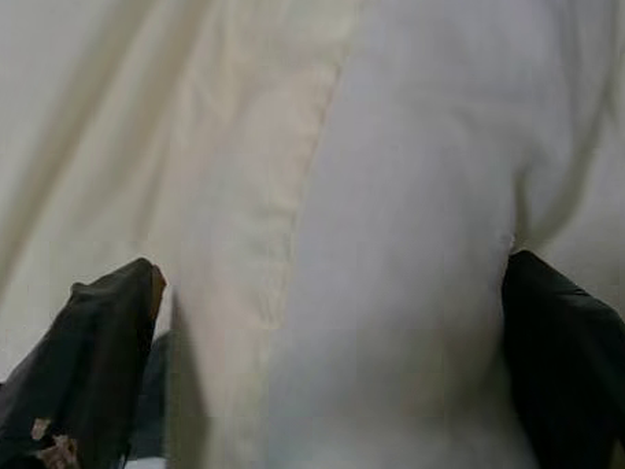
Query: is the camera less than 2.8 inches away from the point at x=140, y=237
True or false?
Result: False
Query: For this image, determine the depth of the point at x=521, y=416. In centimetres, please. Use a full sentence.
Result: The camera sees the point at x=521, y=416 at a depth of 8.8 centimetres.
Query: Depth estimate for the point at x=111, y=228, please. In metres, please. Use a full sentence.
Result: Seen from the camera, the point at x=111, y=228 lies at a depth of 0.151 metres.
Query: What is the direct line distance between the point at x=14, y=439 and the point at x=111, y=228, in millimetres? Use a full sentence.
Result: The point at x=14, y=439 and the point at x=111, y=228 sit about 94 millimetres from each other.
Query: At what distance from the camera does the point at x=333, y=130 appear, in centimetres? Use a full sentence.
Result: The range from the camera to the point at x=333, y=130 is 9.7 centimetres.
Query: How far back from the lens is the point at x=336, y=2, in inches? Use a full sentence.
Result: The distance between the lens and the point at x=336, y=2 is 4.4 inches.
